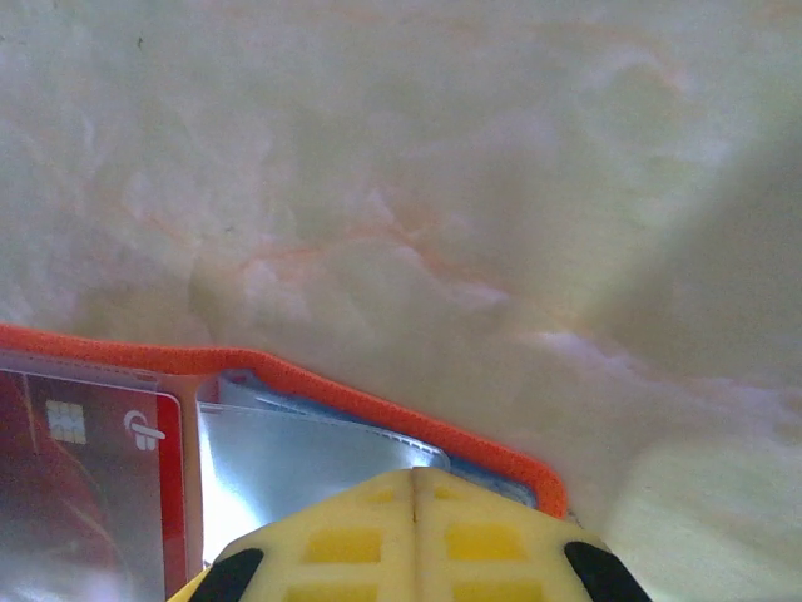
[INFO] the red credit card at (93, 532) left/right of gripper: left
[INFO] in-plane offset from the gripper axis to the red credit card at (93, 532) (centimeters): left: 8.2; down: 3.3
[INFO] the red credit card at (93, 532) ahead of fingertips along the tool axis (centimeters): 1.8
